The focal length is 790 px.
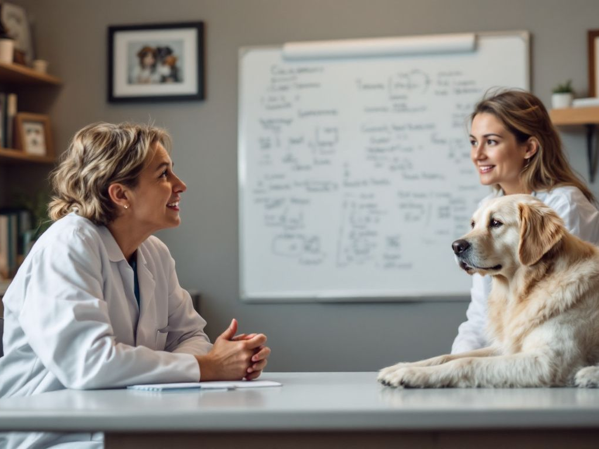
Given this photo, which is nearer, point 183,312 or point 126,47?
point 183,312

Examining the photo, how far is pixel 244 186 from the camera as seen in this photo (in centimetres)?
421

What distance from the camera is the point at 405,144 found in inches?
160

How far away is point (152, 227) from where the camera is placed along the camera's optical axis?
1.92 meters

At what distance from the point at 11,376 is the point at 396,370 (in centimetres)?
83

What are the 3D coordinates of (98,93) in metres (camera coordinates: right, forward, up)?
(-1.11, 4.41, 0.73)

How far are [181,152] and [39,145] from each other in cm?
76

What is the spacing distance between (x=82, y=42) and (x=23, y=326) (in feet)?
10.4

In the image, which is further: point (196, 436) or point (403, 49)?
point (403, 49)

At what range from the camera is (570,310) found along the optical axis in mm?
1416

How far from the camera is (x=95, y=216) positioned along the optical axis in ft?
6.05

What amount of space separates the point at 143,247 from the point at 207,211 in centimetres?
227

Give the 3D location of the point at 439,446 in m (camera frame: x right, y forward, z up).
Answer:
(0.20, 1.10, -0.31)

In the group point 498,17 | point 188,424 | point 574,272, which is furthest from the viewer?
point 498,17

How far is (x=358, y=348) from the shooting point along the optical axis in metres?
4.09

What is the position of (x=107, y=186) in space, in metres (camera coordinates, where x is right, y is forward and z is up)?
(-0.45, 1.86, 0.09)

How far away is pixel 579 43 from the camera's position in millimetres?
3909

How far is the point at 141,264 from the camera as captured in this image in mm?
1911

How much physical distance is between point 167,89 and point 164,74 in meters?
0.09

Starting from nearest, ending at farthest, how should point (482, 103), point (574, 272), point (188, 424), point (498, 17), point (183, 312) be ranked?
point (188, 424) → point (574, 272) → point (183, 312) → point (482, 103) → point (498, 17)

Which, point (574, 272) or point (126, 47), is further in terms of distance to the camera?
point (126, 47)

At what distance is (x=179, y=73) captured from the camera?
4.29m

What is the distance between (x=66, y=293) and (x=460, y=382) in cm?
76
